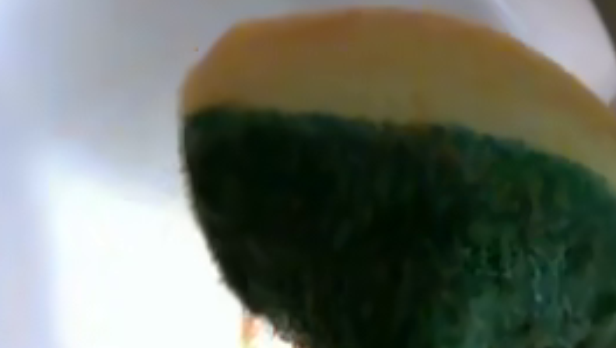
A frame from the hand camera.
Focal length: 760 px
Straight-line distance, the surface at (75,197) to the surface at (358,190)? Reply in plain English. roughly 0.089 m
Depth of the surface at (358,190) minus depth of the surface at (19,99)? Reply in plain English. Just about -0.068 m.
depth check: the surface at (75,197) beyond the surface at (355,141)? Yep.
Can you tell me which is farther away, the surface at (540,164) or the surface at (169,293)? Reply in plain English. My answer is the surface at (169,293).
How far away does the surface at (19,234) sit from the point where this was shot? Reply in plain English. Around 0.140 m.
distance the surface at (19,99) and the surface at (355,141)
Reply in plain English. Close to 0.087 m.
